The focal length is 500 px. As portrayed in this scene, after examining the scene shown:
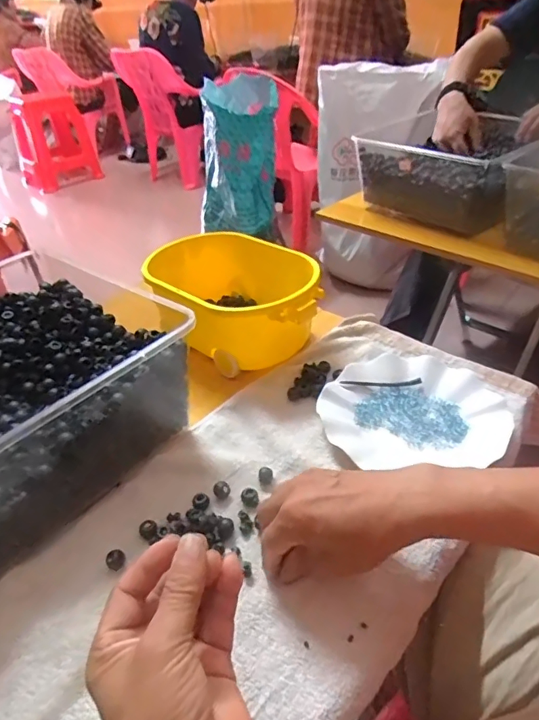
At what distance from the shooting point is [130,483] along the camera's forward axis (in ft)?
1.58

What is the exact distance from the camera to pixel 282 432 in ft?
1.74

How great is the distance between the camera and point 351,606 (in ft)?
1.26

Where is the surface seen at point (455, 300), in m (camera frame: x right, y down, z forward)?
(0.529, -0.170, 1.434)

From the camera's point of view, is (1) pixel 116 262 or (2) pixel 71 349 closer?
(2) pixel 71 349

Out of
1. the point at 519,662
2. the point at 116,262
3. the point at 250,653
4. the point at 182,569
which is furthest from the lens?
the point at 116,262

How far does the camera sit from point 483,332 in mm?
1454

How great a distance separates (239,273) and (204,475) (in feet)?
1.09

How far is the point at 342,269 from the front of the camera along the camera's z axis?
1783 mm

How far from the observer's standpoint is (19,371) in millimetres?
524

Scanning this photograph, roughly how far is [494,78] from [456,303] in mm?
644

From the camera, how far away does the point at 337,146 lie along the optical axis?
4.938ft

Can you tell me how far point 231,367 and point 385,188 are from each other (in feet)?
1.96

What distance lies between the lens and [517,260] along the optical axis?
2.750 feet

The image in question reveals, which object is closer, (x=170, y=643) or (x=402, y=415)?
(x=170, y=643)

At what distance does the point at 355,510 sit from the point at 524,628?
20.2 cm

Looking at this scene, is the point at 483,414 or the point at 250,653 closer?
the point at 250,653

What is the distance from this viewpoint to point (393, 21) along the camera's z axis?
171.7cm

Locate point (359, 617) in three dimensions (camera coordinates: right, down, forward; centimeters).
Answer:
(6.7, 19.3, 37.8)

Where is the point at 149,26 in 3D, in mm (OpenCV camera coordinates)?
(-549, -1531, 2313)

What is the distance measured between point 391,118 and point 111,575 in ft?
4.88

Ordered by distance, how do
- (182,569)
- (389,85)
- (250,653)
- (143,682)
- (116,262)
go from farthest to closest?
1. (116,262)
2. (389,85)
3. (250,653)
4. (182,569)
5. (143,682)

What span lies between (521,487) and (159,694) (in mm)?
256
